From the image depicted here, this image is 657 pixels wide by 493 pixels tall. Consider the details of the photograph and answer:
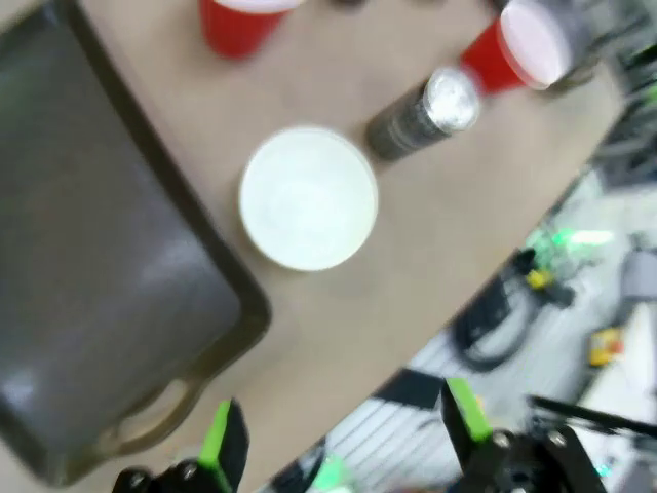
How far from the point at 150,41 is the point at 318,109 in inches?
6.93

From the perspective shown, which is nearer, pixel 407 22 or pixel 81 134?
pixel 81 134

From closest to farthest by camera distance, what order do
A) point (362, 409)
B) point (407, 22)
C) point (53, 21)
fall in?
point (53, 21)
point (407, 22)
point (362, 409)

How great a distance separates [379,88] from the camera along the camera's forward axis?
0.381m

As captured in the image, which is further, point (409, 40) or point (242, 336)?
point (409, 40)

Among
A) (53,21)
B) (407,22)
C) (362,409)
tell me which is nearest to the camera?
(53,21)

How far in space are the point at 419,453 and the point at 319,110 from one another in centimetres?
60.5

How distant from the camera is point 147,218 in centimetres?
27.7

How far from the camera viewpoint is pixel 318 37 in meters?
0.346

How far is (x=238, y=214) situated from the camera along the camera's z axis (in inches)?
12.47

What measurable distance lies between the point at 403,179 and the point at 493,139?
0.604 ft

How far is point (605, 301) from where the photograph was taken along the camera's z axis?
2.411 feet

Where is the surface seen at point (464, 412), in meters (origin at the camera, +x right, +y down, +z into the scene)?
(0.045, 0.050, 0.104)

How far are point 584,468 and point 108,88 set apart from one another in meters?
0.369

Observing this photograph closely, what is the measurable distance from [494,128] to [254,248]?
1.246 ft

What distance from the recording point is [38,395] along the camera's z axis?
23.4 cm

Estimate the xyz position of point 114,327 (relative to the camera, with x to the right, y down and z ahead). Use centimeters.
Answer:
(-16.6, 5.8, 26.5)

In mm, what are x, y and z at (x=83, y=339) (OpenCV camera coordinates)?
(-191, 68, 254)

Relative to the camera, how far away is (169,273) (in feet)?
0.941

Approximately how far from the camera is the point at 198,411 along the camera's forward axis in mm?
298

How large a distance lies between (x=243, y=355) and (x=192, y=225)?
12.2 centimetres

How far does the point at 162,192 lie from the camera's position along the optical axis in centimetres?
28.5

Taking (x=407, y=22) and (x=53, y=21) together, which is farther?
(x=407, y=22)
